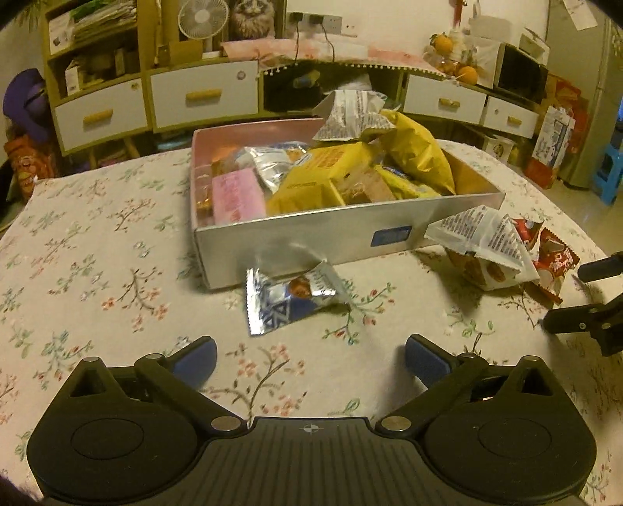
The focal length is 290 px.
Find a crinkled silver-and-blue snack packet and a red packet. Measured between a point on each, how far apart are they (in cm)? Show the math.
Crinkled silver-and-blue snack packet: at (275, 304), depth: about 16.1 cm
Red packet: at (557, 259), depth: about 18.1 cm
Gap across the image: about 22.8 cm
Depth gap = 18.1 - 16.1 = 2.0 cm
Straight-line distance = sqrt(gap across the image^2 + depth gap^2) = sqrt(22.8^2 + 2.0^2) = 22.9 cm
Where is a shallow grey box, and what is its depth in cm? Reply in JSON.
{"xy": [288, 243], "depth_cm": 17.1}
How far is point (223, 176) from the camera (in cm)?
21.5
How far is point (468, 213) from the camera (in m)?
0.178
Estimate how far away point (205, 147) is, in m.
0.286
